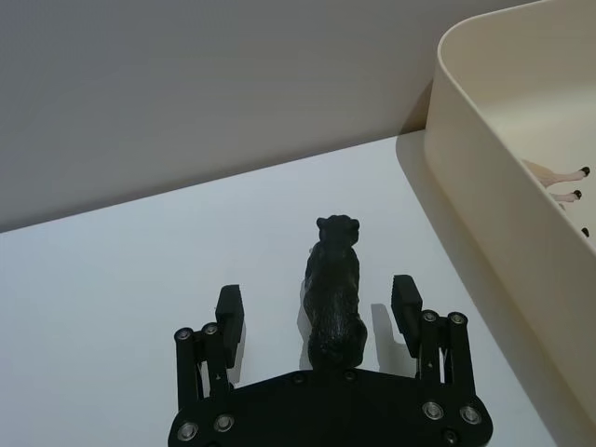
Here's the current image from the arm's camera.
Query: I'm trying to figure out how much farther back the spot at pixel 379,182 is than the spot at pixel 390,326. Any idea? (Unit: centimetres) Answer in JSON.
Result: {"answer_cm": 6.3}
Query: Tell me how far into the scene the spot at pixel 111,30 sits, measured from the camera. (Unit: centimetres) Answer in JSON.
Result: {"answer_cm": 18.4}
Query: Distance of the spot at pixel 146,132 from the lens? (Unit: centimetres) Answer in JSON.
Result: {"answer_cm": 24.0}
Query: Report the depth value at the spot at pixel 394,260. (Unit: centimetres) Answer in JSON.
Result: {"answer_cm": 23.2}
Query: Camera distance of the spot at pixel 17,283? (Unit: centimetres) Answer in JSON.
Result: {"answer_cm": 25.0}
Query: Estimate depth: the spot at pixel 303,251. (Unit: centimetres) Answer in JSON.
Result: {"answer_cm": 23.9}
